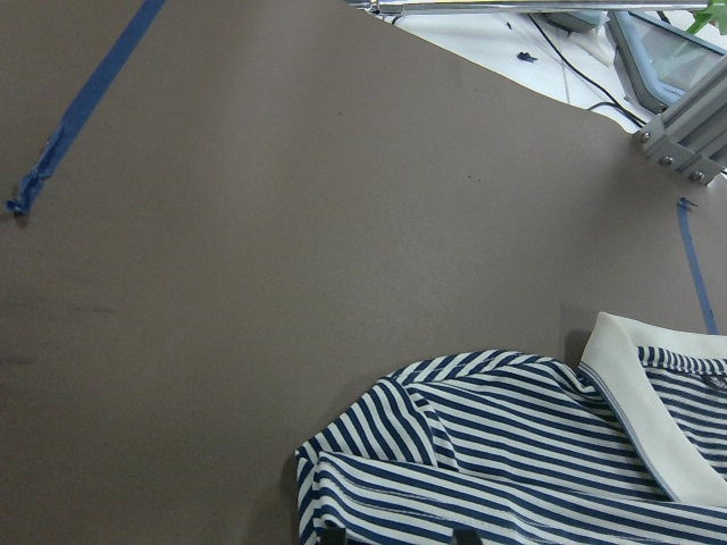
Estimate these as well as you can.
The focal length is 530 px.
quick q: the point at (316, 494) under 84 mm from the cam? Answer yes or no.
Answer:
No.
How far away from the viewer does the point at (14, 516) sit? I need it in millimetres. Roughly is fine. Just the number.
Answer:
166
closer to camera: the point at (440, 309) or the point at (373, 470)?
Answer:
point at (373, 470)
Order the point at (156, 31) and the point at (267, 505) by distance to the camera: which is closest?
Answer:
point at (267, 505)
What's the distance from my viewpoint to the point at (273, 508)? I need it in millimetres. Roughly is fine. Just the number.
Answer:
196
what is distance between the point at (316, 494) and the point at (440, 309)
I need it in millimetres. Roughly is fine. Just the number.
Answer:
115
